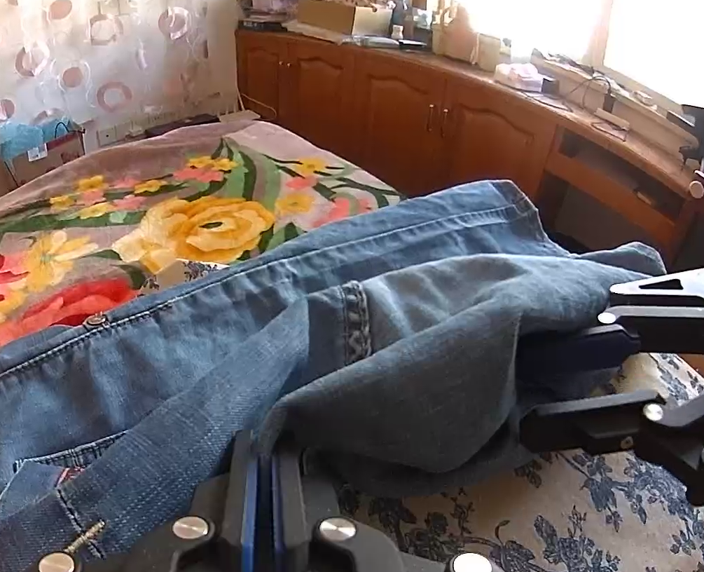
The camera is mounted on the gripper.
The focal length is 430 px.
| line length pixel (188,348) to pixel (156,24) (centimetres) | 180.1 |
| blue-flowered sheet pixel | (556,570) |
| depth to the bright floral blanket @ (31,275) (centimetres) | 63.1 |
